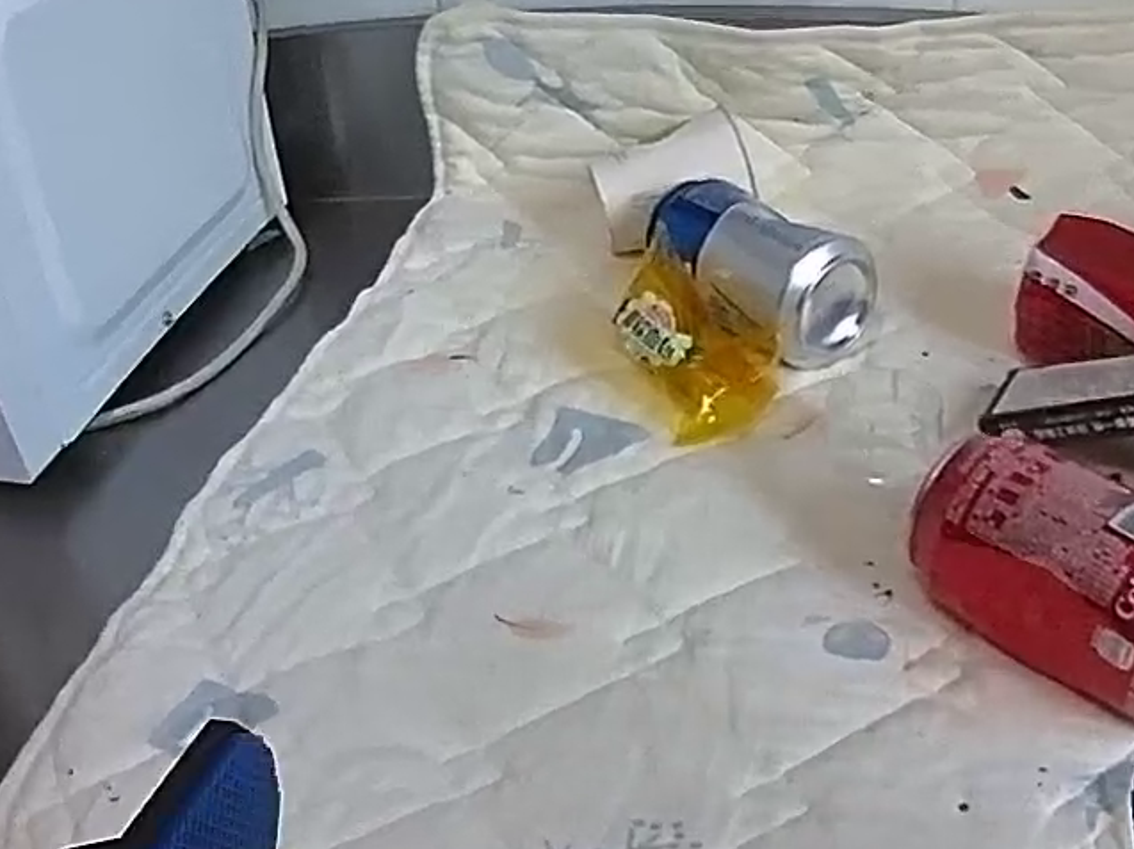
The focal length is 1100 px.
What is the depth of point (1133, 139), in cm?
60.6
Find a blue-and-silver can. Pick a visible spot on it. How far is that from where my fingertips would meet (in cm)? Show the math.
Where the fingertips would meet: at (705, 713), depth ≈ 13.1 cm
Blue-and-silver can: at (771, 269), depth ≈ 48.0 cm
Forward = object depth - fingertip depth = 48.0 - 13.1 = 34.9 cm
Right of the fingertips ≈ 2.8 cm
Down from the fingertips ≈ -10.4 cm
Distance = √(forward² + right² + down²) = √(34.9² + 2.8² + (-10.4)²) = 36.5 cm
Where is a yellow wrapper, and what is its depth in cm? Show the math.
Location: (702, 358)
Edge pixels: (620, 305), (759, 414)
Size in pixels = √((759 - 620)² + (414 - 305)²) = 177 px
Physical size ≈ 7.6 cm
Distance from the camera = focal length × physical size / size in pixels = 1100 × 7.6 / 177 = 47.2 cm
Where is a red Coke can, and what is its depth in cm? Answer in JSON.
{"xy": [1077, 574], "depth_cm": 32.1}
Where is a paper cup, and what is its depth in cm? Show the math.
Location: (712, 148)
Edge pixels: (604, 213), (746, 151)
Size in pixels = √((746 - 604)² + (213 - 151)²) = 155 px
Physical size ≈ 8.2 cm
Distance from the camera = focal length × physical size / size in pixels = 1100 × 8.2 / 155 = 58.2 cm
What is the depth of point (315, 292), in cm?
60.5
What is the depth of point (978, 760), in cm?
33.0
